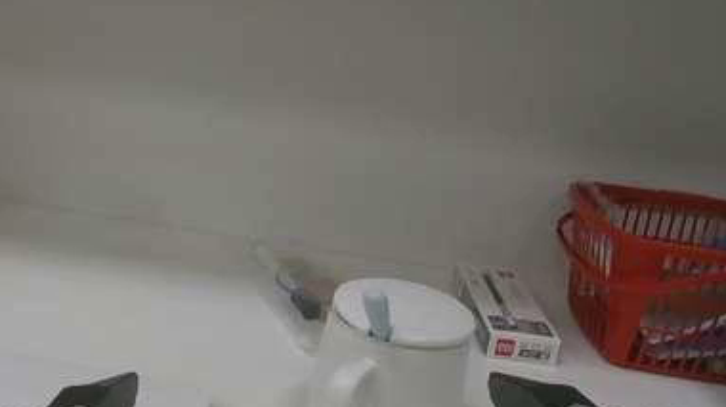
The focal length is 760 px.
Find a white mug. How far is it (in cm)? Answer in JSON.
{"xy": [384, 390], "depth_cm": 41.5}
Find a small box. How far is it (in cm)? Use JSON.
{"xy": [512, 327], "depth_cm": 61.1}
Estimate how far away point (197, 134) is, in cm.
76.3
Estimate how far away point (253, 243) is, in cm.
77.6
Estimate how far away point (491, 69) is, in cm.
71.2
